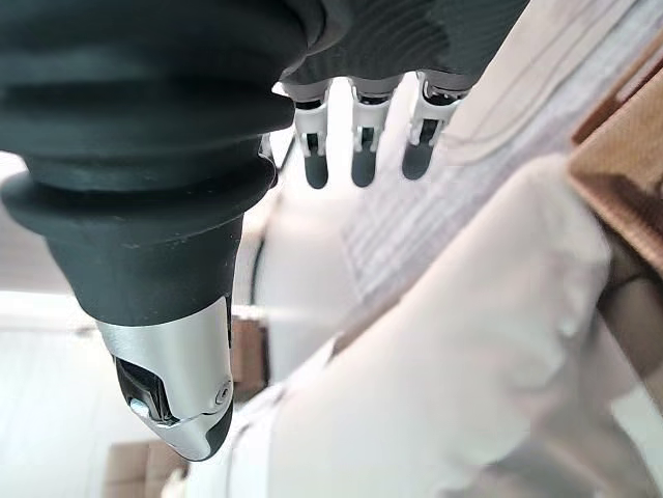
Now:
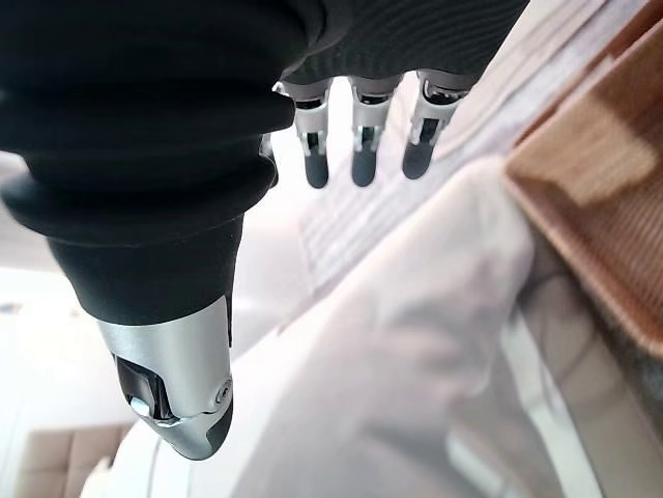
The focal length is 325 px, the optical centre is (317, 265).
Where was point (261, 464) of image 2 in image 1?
[340, 481]
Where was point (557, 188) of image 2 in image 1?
[626, 183]
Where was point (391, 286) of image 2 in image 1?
[457, 301]
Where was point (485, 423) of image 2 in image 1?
[574, 439]
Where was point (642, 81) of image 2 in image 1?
out of view
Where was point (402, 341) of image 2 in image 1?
[476, 357]
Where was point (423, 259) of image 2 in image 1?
[488, 270]
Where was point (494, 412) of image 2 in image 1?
[583, 426]
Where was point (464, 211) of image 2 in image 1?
[528, 215]
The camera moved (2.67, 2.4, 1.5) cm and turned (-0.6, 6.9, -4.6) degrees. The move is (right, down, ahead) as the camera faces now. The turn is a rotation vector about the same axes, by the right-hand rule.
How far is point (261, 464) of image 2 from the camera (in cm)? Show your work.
Same point in image 1: (340, 481)
Lens distortion: small
Without the rotation = (340, 481) rotated by (0.6, -6.9, 4.6) degrees = (284, 476)
Parallax in x = 284 - 261 = 23 px
Pixels from centre = 284 - 317 = -33 px
Depth = (focal length × move right - pixels from centre × move ahead) / parallax = (325 × 2.67 - (-33) × 1.5) / 23 = (867.75 - (-49.5)) / 23 = 917.25 / 23 = 39.9 cm
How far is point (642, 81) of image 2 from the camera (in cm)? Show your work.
Same point in image 1: out of view, so can't triangulate
Estimated depth ≈ 37.0 cm
